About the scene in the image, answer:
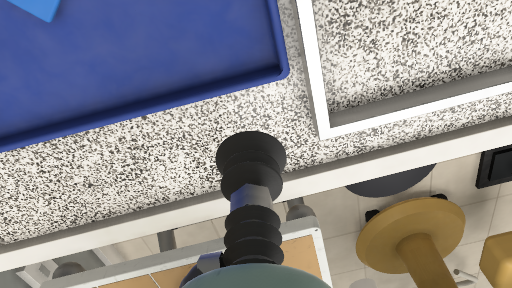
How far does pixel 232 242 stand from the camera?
0.310ft

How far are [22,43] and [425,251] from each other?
1986mm

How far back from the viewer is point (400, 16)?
42.3 centimetres

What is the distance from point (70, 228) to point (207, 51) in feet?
1.242

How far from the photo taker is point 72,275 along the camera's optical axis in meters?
0.581

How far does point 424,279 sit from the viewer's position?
178.7cm

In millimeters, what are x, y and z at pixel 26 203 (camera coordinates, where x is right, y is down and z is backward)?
(-345, 89, -535)

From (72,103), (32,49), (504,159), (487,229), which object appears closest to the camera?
(32,49)

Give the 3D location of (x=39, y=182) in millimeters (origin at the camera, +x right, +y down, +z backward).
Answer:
(-313, 56, -514)

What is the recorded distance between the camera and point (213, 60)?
1.389 feet

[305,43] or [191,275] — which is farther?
[305,43]

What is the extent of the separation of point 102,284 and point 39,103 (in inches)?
12.03

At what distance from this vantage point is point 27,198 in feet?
1.738

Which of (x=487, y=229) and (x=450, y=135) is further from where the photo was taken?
(x=487, y=229)

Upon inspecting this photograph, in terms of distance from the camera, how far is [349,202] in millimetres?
1955

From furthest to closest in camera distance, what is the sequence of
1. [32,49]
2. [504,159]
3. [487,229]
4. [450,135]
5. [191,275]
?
[487,229] → [504,159] → [450,135] → [32,49] → [191,275]

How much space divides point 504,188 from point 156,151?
2183 mm

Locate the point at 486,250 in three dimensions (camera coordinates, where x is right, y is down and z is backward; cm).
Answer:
(90.8, 41.9, -140.3)

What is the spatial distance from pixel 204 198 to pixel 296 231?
0.492 feet

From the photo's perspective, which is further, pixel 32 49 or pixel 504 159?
pixel 504 159

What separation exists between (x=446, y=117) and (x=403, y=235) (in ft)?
5.310

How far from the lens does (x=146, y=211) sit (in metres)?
0.562

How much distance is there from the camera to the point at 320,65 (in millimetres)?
414
